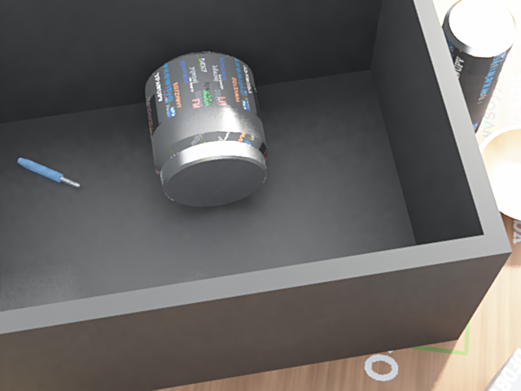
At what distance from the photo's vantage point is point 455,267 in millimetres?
544

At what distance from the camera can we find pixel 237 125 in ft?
2.21

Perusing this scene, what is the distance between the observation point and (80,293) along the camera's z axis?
2.308ft

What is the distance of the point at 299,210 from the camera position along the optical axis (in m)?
0.73

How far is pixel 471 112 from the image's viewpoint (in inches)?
28.08

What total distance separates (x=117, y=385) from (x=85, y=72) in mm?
249

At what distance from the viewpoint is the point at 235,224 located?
72.9cm

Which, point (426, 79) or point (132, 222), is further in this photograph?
point (132, 222)

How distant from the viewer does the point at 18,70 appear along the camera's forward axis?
71.0cm

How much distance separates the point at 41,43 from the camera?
0.69m

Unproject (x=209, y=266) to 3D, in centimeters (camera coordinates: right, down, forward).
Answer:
(-4.0, 5.5, 71.3)

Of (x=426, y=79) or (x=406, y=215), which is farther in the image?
(x=406, y=215)

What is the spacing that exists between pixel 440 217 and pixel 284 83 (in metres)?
0.22

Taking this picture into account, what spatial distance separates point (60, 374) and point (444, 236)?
0.901 ft

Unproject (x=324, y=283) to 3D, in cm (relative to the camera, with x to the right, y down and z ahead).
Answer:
(3.7, 5.1, 53.1)

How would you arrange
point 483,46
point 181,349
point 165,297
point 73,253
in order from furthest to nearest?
point 73,253, point 483,46, point 181,349, point 165,297

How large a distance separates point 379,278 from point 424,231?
0.16 metres
